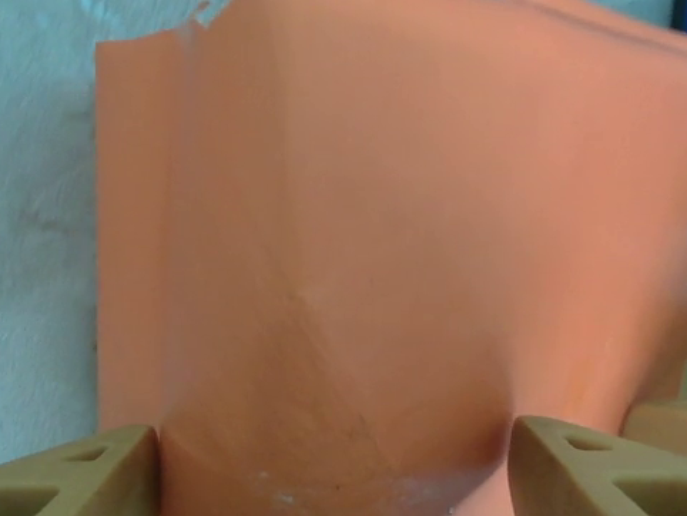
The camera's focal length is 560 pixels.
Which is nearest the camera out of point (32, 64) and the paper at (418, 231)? the paper at (418, 231)
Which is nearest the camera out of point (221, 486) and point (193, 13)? point (221, 486)
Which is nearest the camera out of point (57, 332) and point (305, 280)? point (305, 280)
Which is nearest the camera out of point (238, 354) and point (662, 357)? point (238, 354)
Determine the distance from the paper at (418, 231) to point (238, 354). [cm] around 3.0 cm
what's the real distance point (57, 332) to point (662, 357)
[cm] around 15.0 cm
